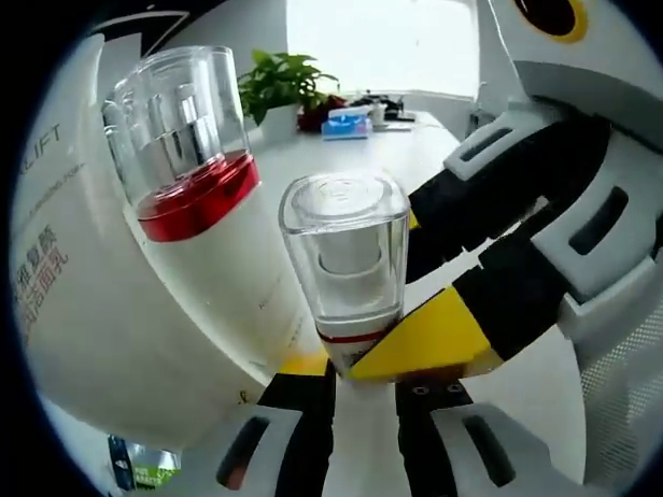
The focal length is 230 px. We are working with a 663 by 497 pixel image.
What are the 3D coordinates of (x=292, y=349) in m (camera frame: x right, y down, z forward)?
(-0.019, 0.046, 0.097)

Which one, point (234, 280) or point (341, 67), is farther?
point (341, 67)

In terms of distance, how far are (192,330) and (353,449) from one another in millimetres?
107

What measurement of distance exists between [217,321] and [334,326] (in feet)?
0.125

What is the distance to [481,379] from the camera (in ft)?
0.342

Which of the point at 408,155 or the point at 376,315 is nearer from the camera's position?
the point at 376,315

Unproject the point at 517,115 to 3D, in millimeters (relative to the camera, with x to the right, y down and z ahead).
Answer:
(74, -57, 58)

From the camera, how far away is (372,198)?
53 mm

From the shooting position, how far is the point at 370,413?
106mm

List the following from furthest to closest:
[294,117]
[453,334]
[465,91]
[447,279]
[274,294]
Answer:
[465,91] > [294,117] > [447,279] > [274,294] > [453,334]

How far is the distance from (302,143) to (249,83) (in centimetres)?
33.7

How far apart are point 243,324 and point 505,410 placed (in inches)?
6.07

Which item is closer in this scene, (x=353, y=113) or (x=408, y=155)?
(x=408, y=155)

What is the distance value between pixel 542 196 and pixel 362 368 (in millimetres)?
94

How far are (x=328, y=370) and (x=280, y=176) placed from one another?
391mm

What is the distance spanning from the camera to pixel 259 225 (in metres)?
0.070

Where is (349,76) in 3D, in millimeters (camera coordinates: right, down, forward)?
(104, -1483, 1559)

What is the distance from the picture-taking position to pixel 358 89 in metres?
1.622

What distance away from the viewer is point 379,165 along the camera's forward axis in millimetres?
405

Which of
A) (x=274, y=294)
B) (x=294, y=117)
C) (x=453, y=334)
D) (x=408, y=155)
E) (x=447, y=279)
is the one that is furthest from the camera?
(x=294, y=117)

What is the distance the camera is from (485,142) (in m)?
0.067

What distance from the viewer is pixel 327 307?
60mm

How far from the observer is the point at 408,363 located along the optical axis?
0.052m
